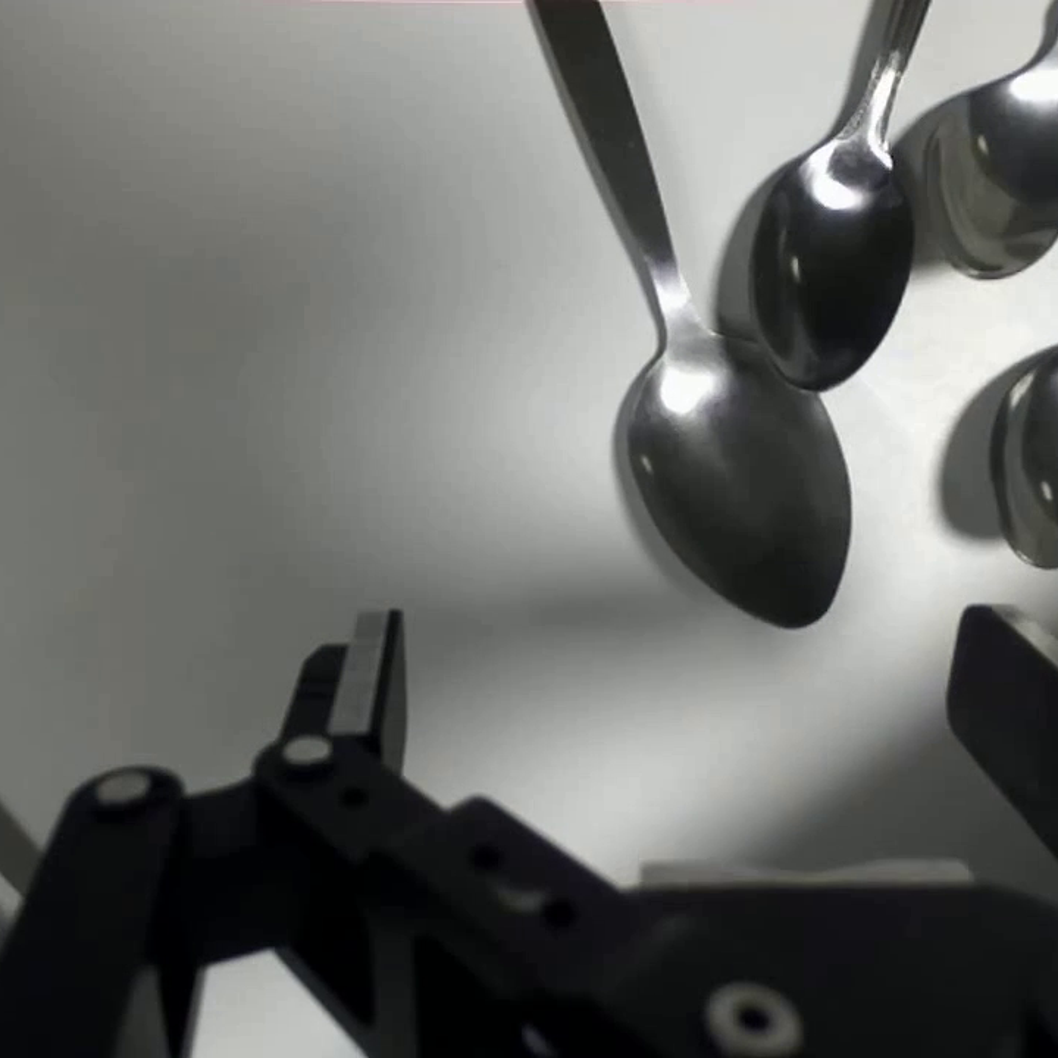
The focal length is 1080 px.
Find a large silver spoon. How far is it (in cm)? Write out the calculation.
Location: (833, 237)
Opposite edges: (772, 188), (904, 196)
Apparent size = sqrt((904 - 772)^2 + (196 - 188)^2) = 132 px
Actual size: about 2.4 cm
Depth = focal length * actual size / apparent size = 1080 * 2.4 / 132 = 19.6 cm
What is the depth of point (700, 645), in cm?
21.9
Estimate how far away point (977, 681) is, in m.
0.155
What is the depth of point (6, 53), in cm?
20.6
